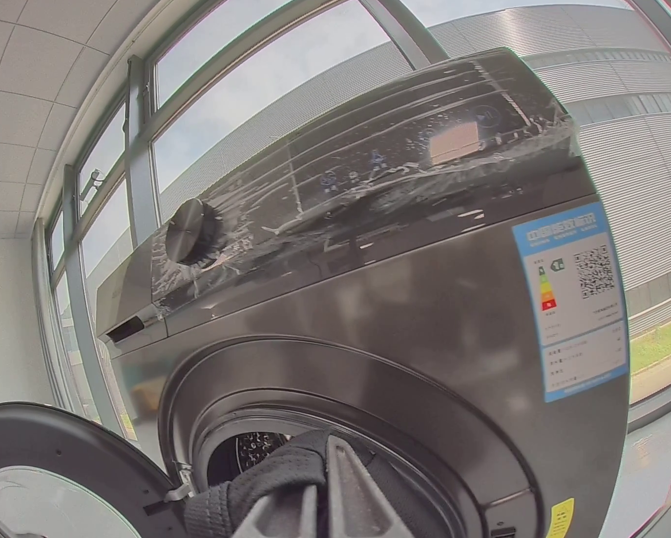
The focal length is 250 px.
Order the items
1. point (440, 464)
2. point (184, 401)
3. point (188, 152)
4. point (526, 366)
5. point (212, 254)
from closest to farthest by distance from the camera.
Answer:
point (526, 366), point (440, 464), point (212, 254), point (184, 401), point (188, 152)

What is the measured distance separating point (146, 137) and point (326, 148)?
1.796 m

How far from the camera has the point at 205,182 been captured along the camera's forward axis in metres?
1.122

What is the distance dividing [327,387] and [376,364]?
4.5cm

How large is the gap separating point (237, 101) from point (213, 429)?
1.360 metres

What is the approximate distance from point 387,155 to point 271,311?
13.0 centimetres

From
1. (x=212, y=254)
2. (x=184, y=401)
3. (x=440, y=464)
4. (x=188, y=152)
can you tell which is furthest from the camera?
(x=188, y=152)

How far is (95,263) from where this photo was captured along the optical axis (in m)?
1.603

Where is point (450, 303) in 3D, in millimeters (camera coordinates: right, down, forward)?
(67, 19, 140)

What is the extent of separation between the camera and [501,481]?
12.5 centimetres

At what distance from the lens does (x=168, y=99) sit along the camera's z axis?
3.904 feet

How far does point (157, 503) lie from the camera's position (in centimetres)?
19.3

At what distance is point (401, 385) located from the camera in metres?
0.152

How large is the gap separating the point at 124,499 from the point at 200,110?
161.9 cm

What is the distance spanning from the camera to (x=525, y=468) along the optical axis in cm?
11.7

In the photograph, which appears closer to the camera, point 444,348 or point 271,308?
point 444,348

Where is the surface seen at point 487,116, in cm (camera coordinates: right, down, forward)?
(9.1, -9.3, 12.9)

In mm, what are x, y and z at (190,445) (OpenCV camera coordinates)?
(-176, 211, 232)

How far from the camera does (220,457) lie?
9.24 inches

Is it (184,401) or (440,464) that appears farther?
(184,401)

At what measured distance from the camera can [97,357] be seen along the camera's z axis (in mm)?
1584

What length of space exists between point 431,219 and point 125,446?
418 millimetres

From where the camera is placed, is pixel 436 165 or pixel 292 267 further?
pixel 292 267
